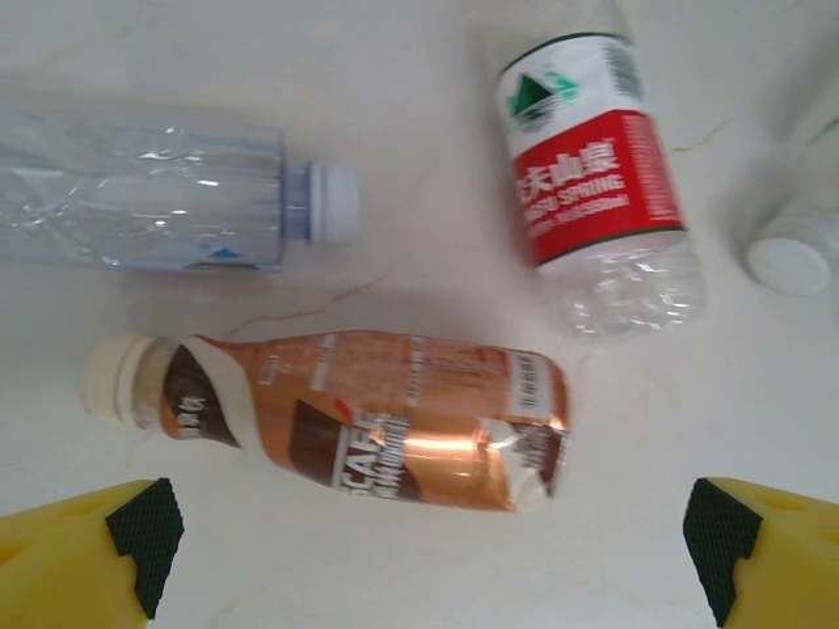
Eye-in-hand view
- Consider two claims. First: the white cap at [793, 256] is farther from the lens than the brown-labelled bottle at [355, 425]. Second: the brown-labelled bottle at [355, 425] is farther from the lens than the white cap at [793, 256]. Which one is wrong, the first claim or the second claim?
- The second claim.
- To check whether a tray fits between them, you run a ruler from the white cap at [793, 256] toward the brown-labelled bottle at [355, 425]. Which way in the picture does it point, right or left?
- Left.
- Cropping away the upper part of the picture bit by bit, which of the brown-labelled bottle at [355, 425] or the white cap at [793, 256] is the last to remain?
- The brown-labelled bottle.
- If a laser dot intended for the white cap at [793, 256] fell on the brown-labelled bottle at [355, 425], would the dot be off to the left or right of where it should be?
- Left.
